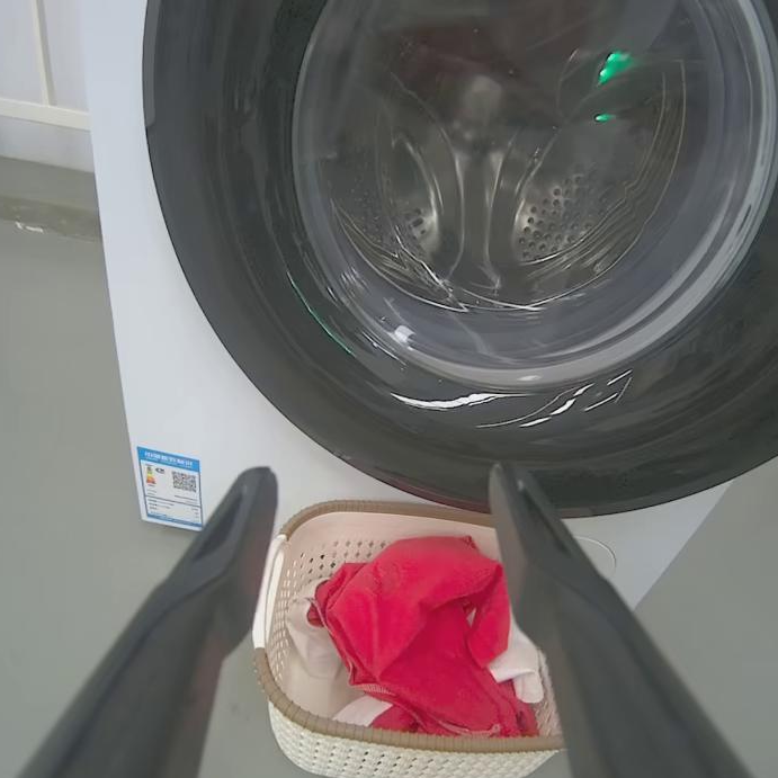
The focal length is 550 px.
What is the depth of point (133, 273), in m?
0.436
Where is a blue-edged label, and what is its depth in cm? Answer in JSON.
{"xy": [169, 471], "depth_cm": 56.2}
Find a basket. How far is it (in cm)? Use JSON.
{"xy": [339, 533], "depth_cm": 54.5}
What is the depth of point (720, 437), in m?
0.425
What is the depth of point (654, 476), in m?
0.433
